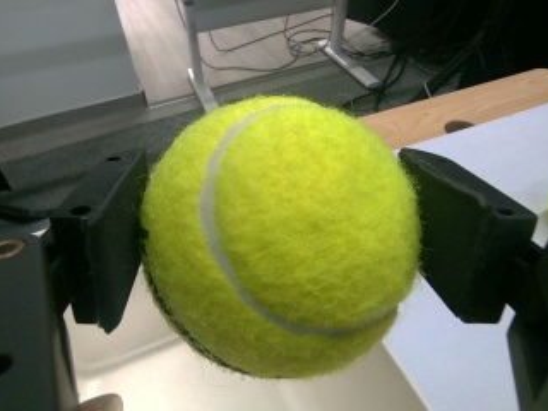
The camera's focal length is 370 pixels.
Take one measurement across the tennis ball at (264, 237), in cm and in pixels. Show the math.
Real size ≈ 6.6 cm
Endpoints: (146, 237), (418, 237)
Apparent size = 418 − 146 = 272 px
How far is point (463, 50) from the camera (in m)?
1.46
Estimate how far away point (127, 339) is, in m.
0.30
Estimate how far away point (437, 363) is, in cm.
28.5
